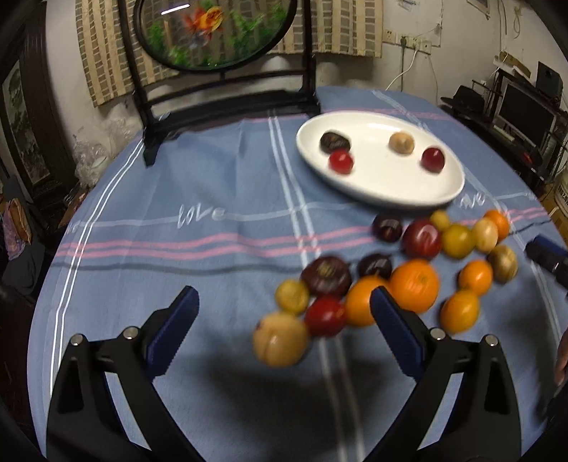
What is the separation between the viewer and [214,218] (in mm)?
229

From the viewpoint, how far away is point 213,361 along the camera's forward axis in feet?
0.470

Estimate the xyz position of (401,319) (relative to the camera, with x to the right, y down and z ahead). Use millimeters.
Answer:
(50, 38, 78)

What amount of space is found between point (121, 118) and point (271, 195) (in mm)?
1185

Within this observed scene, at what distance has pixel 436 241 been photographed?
16.7cm

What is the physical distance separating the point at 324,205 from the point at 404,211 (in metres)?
0.097

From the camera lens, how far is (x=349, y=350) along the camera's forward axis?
14.8cm

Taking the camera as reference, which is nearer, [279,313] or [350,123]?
[279,313]

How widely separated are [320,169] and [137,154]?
14.84 inches

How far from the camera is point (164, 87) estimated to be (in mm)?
794

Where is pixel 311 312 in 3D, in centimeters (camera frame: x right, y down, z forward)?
(1.9, 5.7, 14.6)

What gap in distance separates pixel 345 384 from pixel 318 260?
105mm

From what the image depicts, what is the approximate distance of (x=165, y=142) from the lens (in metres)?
0.392

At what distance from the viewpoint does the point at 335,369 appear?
13.9 cm

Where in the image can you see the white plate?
(383, 192)

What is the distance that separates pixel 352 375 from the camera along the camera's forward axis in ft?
0.439

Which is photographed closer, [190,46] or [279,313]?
[279,313]

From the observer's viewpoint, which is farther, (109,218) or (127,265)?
(109,218)
